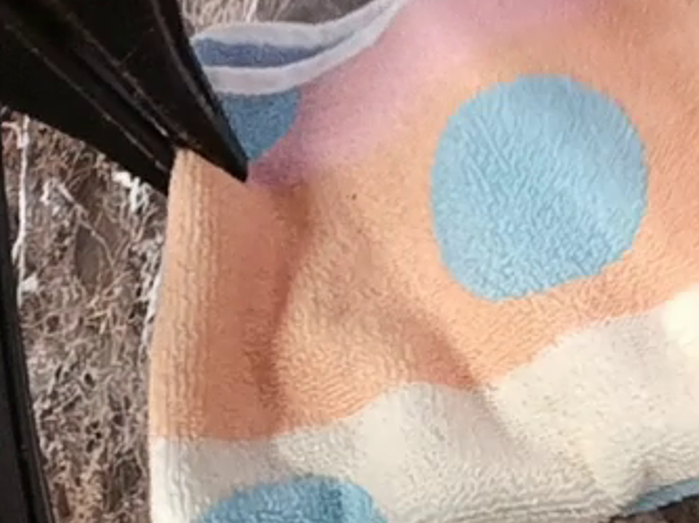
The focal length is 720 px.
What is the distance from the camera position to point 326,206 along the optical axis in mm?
161

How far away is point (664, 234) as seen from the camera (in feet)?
0.378

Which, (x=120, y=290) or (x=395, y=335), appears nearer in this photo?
(x=395, y=335)

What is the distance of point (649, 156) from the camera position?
121 mm

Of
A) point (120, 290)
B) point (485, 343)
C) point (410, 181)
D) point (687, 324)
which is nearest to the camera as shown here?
point (687, 324)

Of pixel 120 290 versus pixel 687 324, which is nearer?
pixel 687 324

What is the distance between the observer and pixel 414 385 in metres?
0.130

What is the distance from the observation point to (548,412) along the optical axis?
11.8 cm

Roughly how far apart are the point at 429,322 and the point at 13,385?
0.205 metres

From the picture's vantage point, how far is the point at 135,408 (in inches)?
8.33

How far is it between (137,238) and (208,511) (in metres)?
0.141

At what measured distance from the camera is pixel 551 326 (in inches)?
4.83

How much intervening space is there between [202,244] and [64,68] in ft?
0.148

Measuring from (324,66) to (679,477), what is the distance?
124 mm

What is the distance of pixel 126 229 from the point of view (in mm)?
241

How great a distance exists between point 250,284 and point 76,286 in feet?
0.438

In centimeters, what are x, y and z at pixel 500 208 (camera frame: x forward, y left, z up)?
(13.6, -2.9, 1.0)

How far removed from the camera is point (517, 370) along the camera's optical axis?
123 mm

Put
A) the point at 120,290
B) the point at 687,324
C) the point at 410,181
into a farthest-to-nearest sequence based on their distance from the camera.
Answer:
the point at 120,290
the point at 410,181
the point at 687,324

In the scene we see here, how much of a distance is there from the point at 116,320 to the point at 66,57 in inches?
4.77

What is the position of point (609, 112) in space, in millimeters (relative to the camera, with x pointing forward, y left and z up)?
(128, -49, 28)

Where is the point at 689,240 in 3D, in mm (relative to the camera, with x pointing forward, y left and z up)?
(113, -58, 3)

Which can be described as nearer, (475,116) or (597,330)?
(597,330)
